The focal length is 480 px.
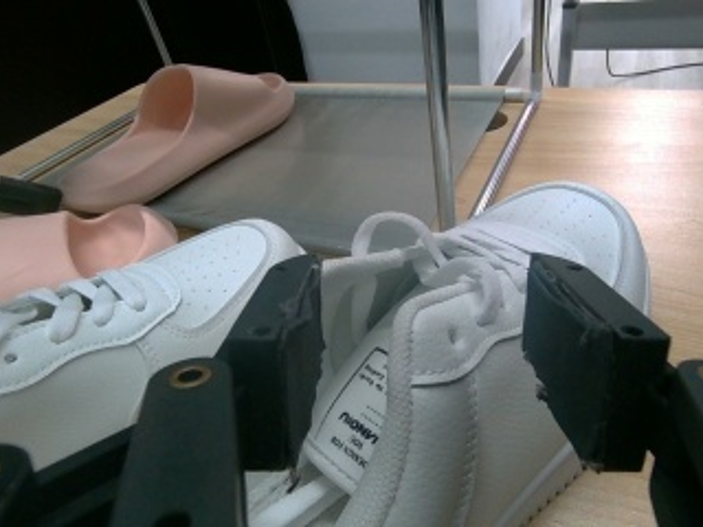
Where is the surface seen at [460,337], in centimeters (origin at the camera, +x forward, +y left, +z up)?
(12.8, -3.0, -2.0)

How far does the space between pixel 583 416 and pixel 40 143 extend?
689 millimetres

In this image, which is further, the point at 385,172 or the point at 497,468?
the point at 385,172

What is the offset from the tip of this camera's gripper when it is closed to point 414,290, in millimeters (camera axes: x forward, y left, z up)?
(70, -8, -4)

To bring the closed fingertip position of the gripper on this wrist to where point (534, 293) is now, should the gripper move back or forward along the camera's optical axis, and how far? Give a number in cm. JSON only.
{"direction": "back", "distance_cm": 1.9}

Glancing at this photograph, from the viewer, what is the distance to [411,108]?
47.5 cm

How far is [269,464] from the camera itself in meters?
0.07

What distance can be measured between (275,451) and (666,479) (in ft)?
0.19

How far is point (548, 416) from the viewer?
148mm

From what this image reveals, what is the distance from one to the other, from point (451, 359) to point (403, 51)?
1.85m

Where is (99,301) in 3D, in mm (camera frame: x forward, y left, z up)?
(210, 107, -16)

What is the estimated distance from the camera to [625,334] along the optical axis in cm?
6.8

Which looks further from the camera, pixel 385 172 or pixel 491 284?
pixel 385 172

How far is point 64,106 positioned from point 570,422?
1399 millimetres

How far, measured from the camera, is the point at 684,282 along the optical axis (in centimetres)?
24.7

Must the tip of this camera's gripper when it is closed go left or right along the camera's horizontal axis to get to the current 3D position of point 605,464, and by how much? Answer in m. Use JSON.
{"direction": "right", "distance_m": 0.023}

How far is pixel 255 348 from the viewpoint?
0.233 feet

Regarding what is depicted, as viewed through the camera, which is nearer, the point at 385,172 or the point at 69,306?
the point at 69,306

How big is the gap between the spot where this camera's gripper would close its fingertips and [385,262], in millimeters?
51

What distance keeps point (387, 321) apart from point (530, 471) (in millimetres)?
72

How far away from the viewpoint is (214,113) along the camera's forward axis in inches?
17.15

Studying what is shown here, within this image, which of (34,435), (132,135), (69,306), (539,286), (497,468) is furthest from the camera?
(132,135)

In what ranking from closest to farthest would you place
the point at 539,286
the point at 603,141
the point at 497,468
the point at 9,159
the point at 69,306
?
the point at 539,286 → the point at 497,468 → the point at 69,306 → the point at 603,141 → the point at 9,159

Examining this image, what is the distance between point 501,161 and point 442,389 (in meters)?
0.28

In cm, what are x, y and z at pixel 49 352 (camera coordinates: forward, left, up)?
(18.2, 11.0, -3.3)

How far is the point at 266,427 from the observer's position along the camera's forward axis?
0.07m

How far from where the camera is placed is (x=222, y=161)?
46.5 centimetres
